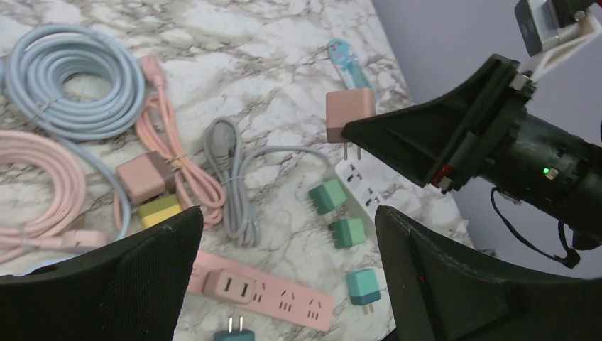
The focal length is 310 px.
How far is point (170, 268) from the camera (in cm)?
11.1
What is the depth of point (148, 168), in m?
0.32
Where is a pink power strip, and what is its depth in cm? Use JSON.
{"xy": [285, 300], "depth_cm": 37.1}
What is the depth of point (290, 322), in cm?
37.3
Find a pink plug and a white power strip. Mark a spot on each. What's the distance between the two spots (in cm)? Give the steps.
Pink plug: pixel (149, 62), depth ≈ 36.0 cm
White power strip: pixel (364, 199), depth ≈ 48.9 cm
Offset in the image plane ≈ 32.7 cm
Depth offset = 48.9 - 36.0 = 12.9 cm
Straight-line distance = √(offset in the image plane² + depth offset²) = √(32.7² + 12.9²) = 35.2 cm
